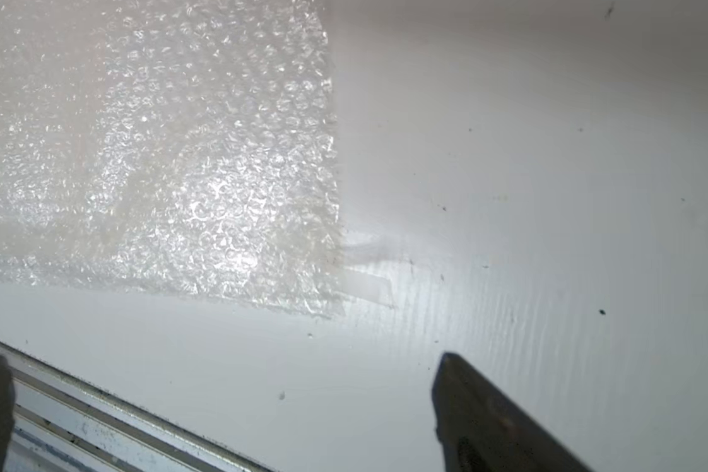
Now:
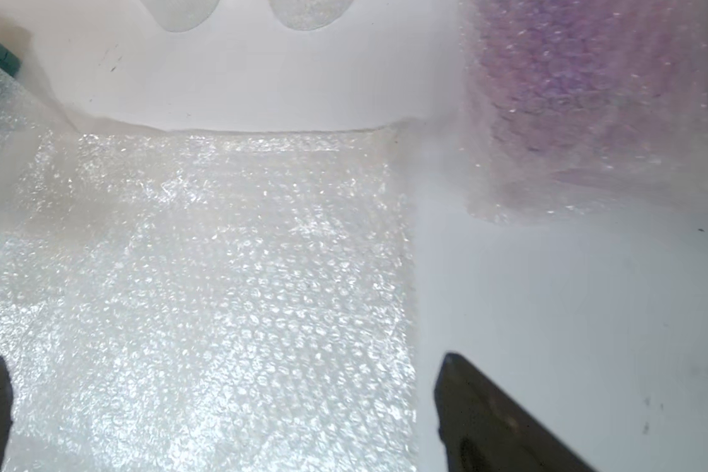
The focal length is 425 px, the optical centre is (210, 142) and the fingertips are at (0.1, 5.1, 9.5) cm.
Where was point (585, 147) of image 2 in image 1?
out of view
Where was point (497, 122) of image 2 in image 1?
out of view
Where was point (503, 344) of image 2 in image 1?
out of view
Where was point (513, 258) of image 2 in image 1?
out of view
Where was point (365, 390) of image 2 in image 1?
[272, 74]
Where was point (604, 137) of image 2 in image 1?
out of view
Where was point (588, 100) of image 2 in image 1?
out of view
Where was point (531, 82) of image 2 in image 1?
out of view
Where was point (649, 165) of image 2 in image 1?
out of view
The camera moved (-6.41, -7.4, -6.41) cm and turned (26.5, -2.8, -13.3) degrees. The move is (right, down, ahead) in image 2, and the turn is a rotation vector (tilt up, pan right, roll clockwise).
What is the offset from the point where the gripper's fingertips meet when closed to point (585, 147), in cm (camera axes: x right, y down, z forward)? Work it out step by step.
Same point in image 1: out of view, so can't triangulate
Estimated depth ~ 20.2 cm
Right of the camera = (x - centre x) * depth / focal length = (585 - 210) * 20.2 / 425 = 17.8 cm
Down from the camera = (y - centre y) * depth / focal length = (147 - 142) * 20.2 / 425 = 0.2 cm
Offset = (right, down, depth) - fingertips = (17.8, 0.2, 20.2) - (0.1, 5.1, 9.5) = (17.7, -4.9, 10.7) cm
If I closed now, would that point be between the fingertips? no
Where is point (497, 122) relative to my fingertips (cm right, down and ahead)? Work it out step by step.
Same point in image 1: out of view, so can't triangulate
Estimated depth ~ 23.5 cm
Right of the camera = (x - centre x) * depth / focal length = (497 - 210) * 23.5 / 425 = 15.9 cm
Down from the camera = (y - centre y) * depth / focal length = (122 - 142) * 23.5 / 425 = -1.1 cm
Offset = (right, down, depth) - fingertips = (15.9, -1.1, 23.5) - (0.1, 5.1, 9.5) = (15.8, -6.2, 14.0) cm
If I closed now, would that point be between the fingertips? no
